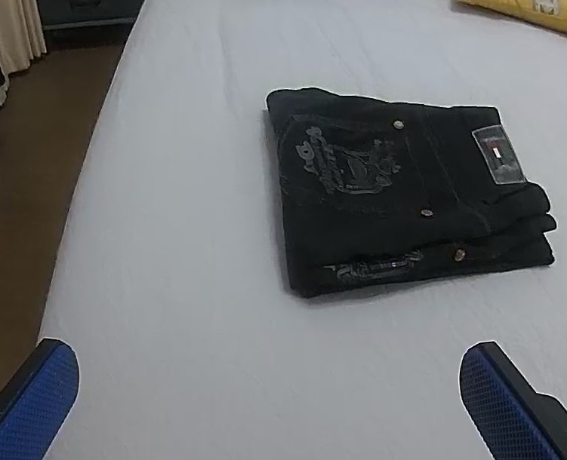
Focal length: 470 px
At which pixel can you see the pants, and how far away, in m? (402, 190), 0.299 m
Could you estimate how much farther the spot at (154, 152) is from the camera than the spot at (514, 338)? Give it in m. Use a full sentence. Seen from the camera, the spot at (154, 152) lies further off than the spot at (514, 338) by about 0.080 m.
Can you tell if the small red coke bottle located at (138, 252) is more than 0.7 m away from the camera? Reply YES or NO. The camera can't see the small red coke bottle from here.
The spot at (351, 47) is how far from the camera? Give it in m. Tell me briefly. The depth of the spot at (351, 47) is 0.575 m.
